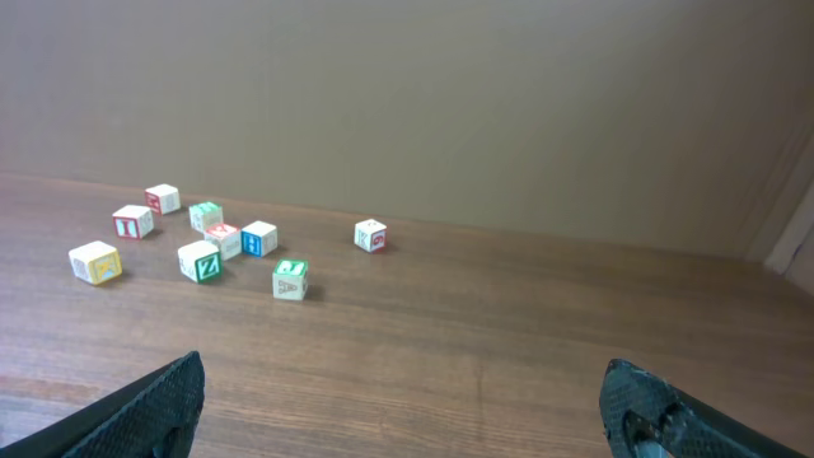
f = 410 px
Which one's closer to my fingers, the pale wooden cube at pixel <199, 255> or the green-sided wooden cube at pixel <289, 277>?
Looks like the green-sided wooden cube.
distance from fingertips to the yellow-sided cube at pixel <94, 258>? (in cm)
The yellow-sided cube at pixel <94, 258> is 43.4 centimetres away.
